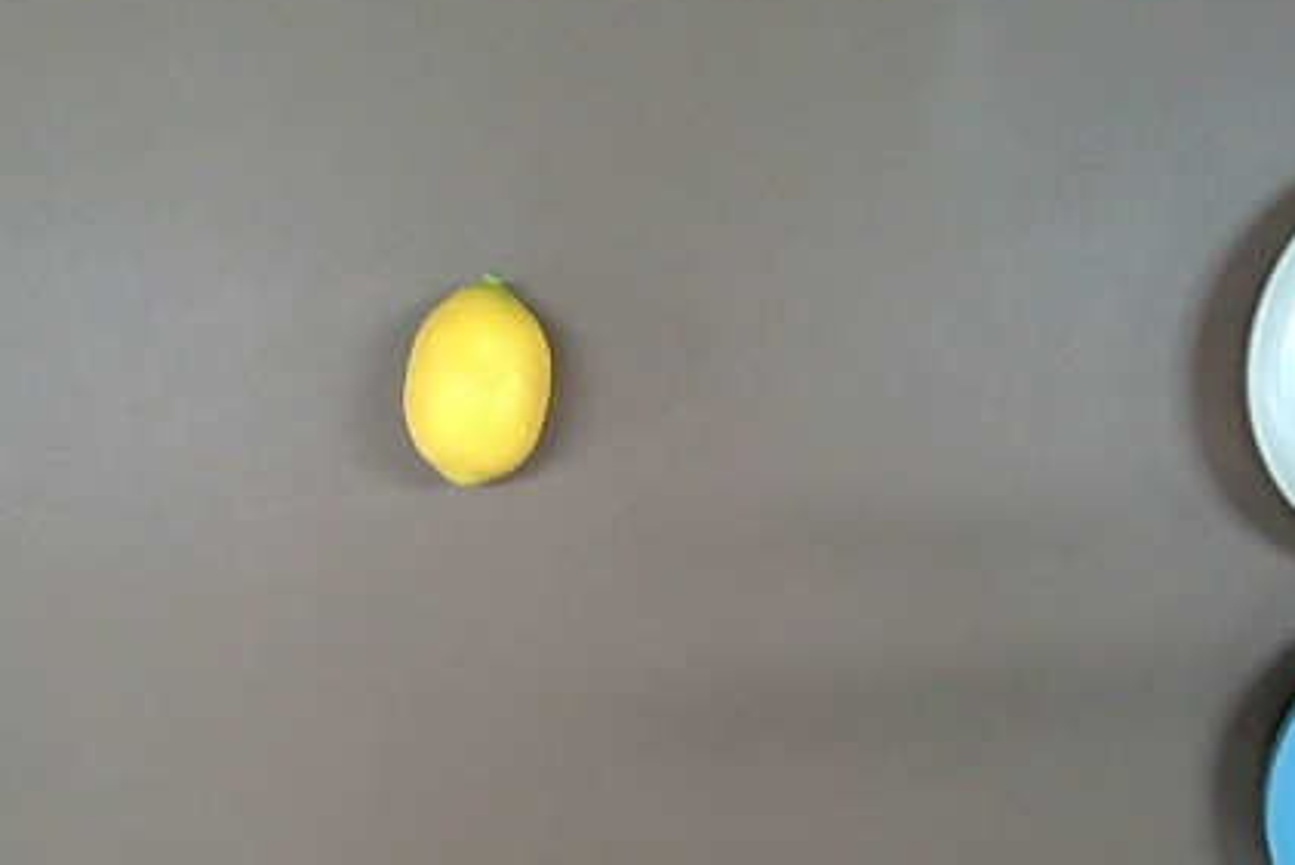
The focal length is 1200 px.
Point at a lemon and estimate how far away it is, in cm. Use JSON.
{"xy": [478, 364], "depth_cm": 52.1}
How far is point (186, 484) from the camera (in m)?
0.575
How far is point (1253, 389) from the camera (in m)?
0.546
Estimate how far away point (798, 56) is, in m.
0.540
